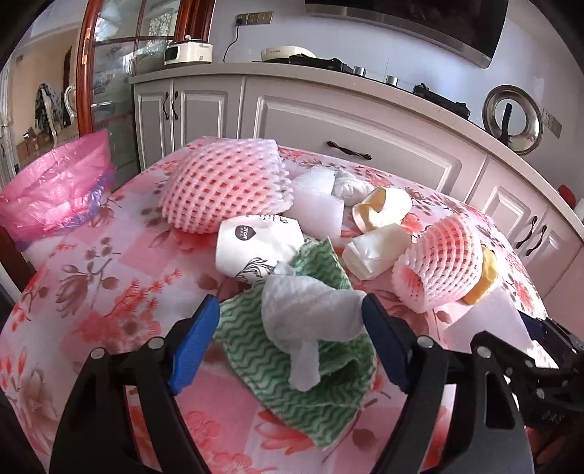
pink floral tablecloth pixel = x=110, y=277
